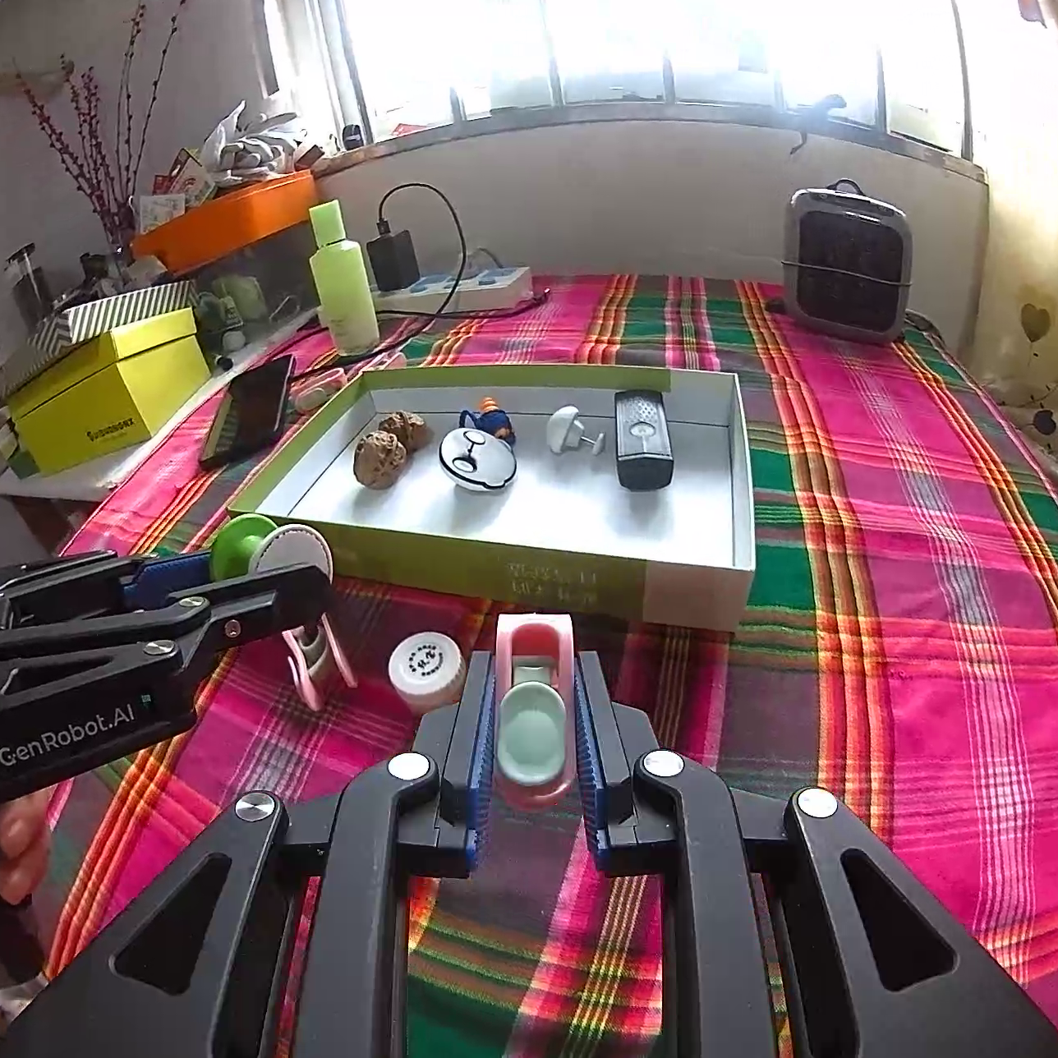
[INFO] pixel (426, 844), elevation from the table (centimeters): 8.7
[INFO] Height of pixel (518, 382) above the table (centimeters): 2.5
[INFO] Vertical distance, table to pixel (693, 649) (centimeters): 0.0
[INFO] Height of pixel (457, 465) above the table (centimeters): 2.2
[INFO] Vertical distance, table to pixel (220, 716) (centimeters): 0.0
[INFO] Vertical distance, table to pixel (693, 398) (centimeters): 2.0
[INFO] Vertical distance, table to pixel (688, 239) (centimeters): 3.2
